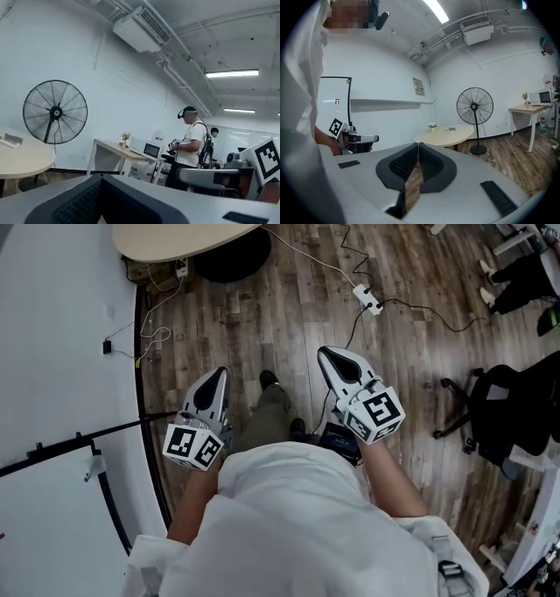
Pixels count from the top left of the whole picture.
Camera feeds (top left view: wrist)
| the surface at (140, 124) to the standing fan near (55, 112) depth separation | 7.3 ft. |
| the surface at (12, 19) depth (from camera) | 4.0 ft. |
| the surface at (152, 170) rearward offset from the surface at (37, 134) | 6.8 ft. |
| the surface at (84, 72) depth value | 7.5 ft. |
